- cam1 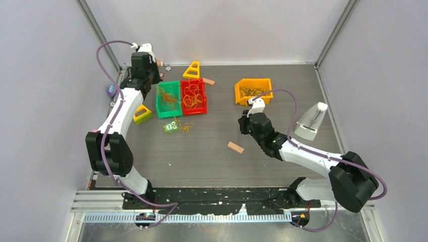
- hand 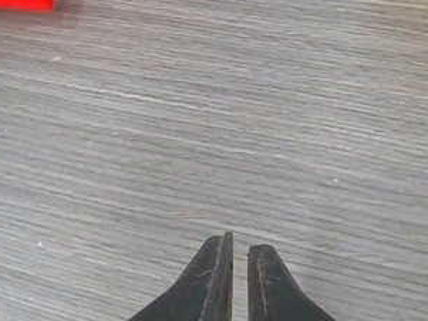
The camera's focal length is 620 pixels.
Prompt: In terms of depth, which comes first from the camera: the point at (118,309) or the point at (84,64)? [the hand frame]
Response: the point at (118,309)

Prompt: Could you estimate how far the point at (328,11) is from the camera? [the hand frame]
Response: 29.2 cm

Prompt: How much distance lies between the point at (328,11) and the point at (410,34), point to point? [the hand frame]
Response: 4.0 cm

